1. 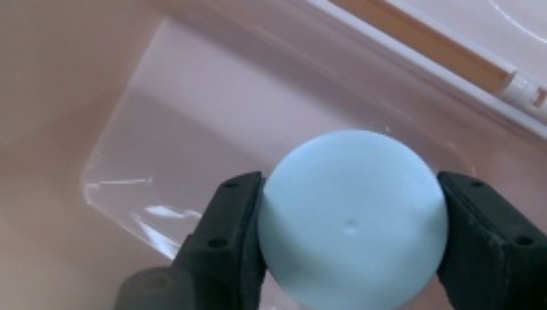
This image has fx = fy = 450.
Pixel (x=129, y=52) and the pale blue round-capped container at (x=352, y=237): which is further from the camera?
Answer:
Pixel (x=129, y=52)
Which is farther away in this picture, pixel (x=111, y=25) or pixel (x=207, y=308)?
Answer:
Pixel (x=111, y=25)
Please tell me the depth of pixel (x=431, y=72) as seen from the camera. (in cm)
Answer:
About 12.4 cm
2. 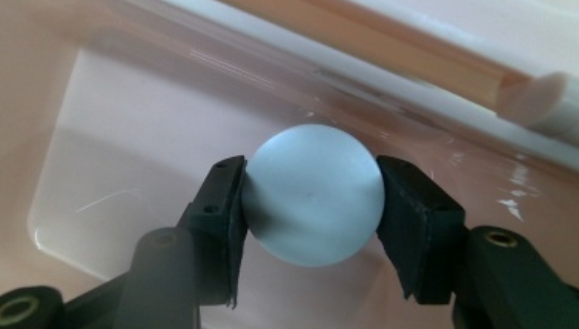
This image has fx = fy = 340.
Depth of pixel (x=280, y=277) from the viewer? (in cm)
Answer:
About 19.5 cm
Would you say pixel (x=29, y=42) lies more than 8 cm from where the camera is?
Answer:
Yes
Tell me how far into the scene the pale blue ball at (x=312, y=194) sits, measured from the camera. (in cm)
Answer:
About 8.6 cm
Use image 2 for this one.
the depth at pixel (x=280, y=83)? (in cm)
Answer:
About 17.6 cm
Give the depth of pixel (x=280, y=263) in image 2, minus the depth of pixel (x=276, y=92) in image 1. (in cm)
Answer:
-6.7 cm
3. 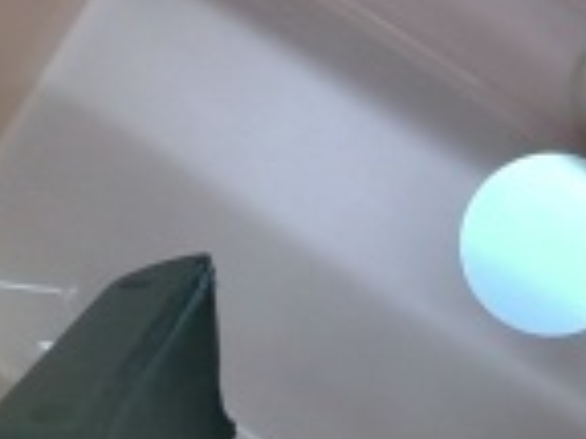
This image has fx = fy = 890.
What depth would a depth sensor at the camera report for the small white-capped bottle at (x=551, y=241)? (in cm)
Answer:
About 18.5 cm
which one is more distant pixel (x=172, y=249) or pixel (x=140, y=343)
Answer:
Pixel (x=172, y=249)
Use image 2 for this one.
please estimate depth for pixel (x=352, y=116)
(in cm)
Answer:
About 17.6 cm
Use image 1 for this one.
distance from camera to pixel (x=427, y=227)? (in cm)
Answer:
About 8.6 cm
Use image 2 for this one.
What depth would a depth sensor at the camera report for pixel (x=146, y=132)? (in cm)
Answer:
About 18.7 cm
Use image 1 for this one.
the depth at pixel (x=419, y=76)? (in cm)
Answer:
About 13.3 cm
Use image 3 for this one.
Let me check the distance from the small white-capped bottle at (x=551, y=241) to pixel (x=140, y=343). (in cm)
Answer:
About 12.3 cm
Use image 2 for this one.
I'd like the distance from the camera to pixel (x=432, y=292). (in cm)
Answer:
About 7.3 cm
